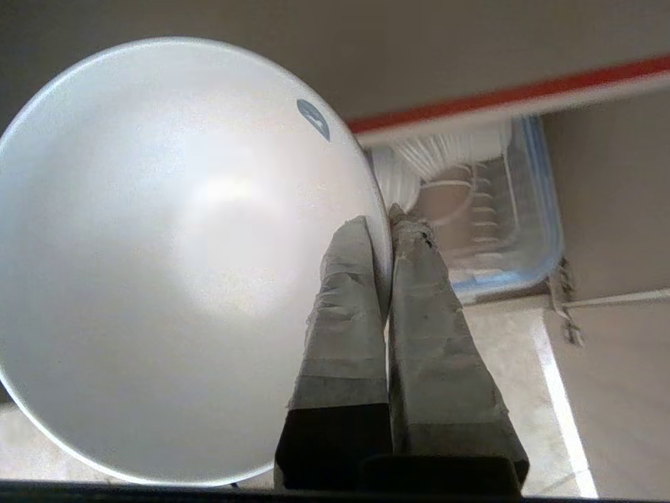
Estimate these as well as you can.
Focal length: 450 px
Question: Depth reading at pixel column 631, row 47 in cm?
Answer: 21.6 centimetres.

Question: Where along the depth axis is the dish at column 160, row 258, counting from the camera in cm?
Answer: 16.2 centimetres.

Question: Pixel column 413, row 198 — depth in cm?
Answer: 45.8 centimetres.

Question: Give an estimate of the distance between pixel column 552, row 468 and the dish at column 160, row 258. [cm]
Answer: 66.0 centimetres.

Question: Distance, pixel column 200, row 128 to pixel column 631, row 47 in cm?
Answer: 21.1 centimetres.

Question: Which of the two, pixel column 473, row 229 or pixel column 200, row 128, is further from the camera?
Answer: Pixel column 473, row 229.

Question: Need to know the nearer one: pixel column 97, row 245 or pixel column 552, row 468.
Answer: Pixel column 97, row 245.

